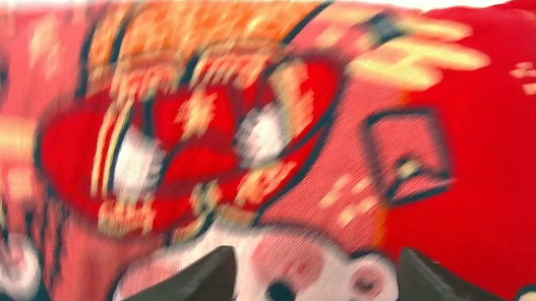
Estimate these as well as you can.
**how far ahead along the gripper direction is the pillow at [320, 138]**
3.4 in

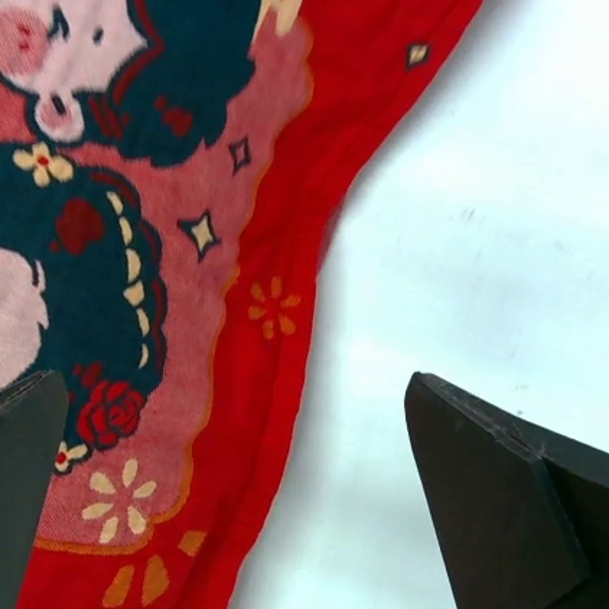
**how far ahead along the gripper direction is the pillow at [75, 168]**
5.4 in

